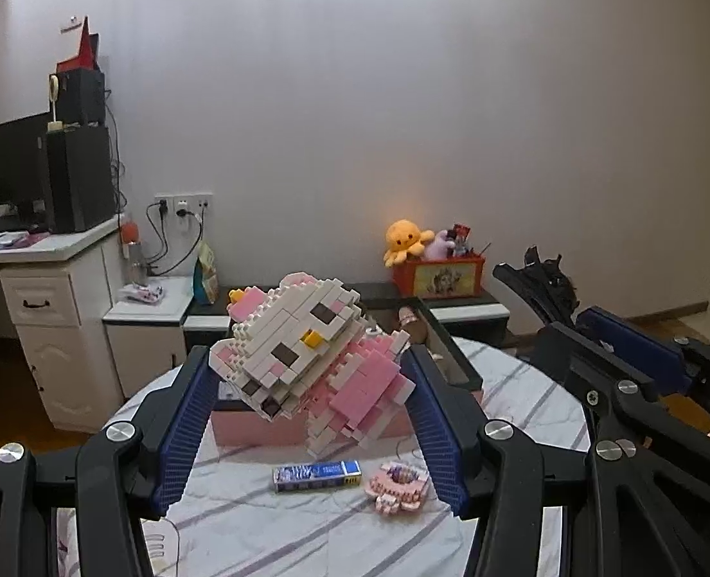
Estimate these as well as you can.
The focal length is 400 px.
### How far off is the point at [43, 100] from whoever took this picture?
Depth: 112.4 cm.

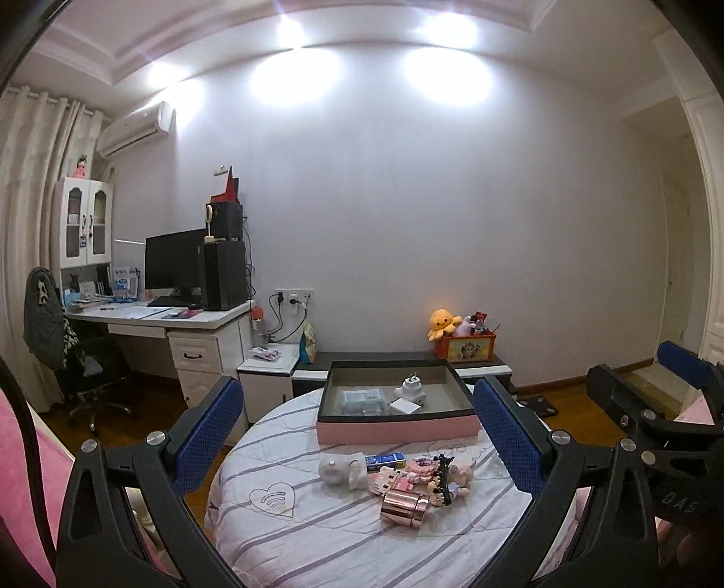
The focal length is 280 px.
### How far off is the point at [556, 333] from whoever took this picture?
Depth: 158.0 cm.

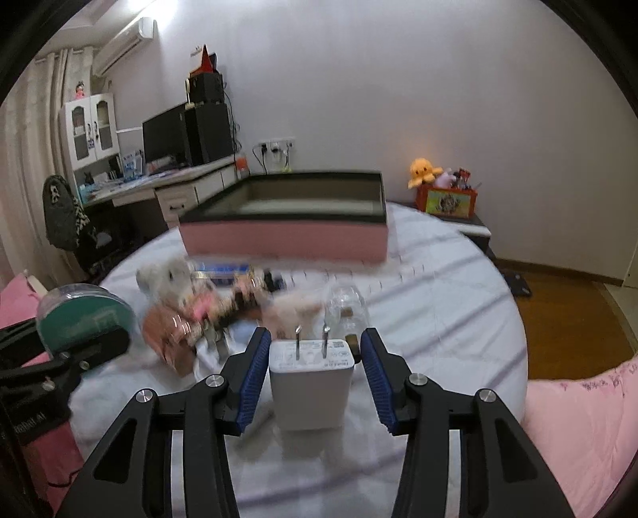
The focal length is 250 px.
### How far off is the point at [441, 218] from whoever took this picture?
Depth: 110.1 cm.

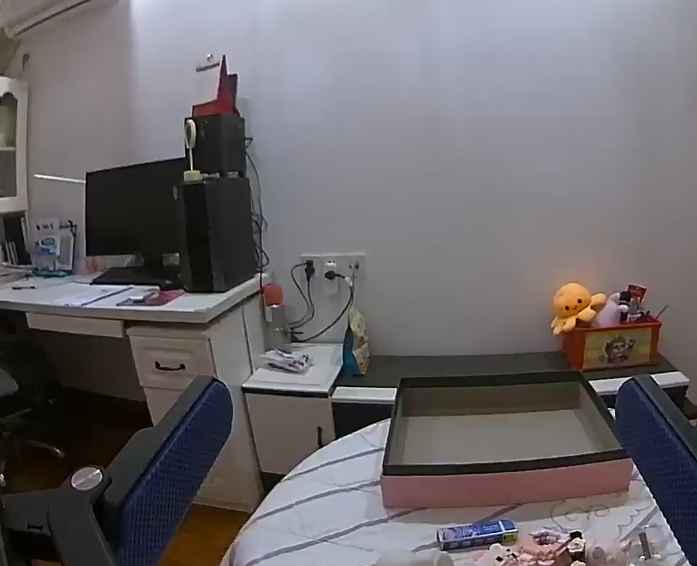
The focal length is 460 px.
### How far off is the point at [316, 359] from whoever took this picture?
Depth: 159.7 cm.

